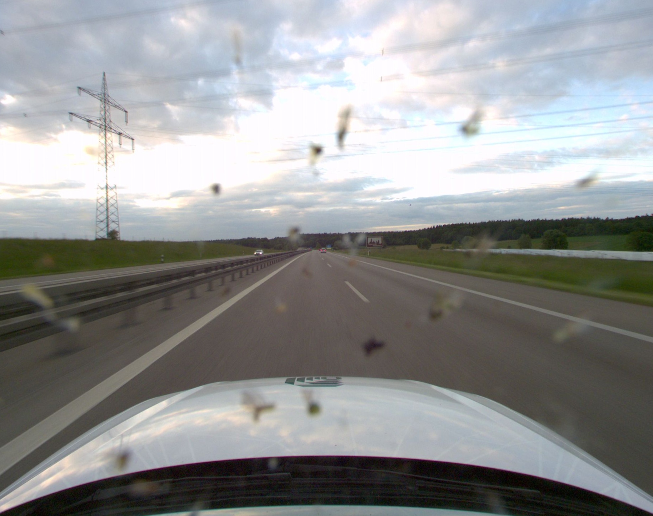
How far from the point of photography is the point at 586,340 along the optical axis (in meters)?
5.81

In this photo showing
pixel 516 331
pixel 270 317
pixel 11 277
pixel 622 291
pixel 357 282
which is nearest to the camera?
pixel 516 331

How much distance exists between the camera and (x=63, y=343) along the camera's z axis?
5.40 meters

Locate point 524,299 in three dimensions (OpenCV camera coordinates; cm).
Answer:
(556, 115, 1016)

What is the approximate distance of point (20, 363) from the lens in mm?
4932

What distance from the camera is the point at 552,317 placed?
7.71 meters

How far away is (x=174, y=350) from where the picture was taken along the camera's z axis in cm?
518

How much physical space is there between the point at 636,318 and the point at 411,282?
8139 mm

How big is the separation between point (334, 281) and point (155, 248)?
5219 cm

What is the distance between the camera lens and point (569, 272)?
1514cm

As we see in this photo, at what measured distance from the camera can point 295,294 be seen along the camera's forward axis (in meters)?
11.3

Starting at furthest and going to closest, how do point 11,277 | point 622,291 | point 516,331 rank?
point 11,277
point 622,291
point 516,331

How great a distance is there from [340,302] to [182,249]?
66022 millimetres

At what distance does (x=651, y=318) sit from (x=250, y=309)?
873 cm

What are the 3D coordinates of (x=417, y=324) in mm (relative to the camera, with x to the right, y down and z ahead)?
(1767, 1274, 6962)

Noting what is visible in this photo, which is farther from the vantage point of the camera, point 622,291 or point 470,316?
point 622,291

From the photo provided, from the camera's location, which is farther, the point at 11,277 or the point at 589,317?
the point at 11,277

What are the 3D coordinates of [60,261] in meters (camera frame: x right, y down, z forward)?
(-25.05, 0.33, 31.20)

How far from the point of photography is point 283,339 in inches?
230

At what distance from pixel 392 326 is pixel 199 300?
647 centimetres

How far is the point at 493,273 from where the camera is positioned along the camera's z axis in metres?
18.8

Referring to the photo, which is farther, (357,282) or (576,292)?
(357,282)

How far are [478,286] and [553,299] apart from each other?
3274 millimetres
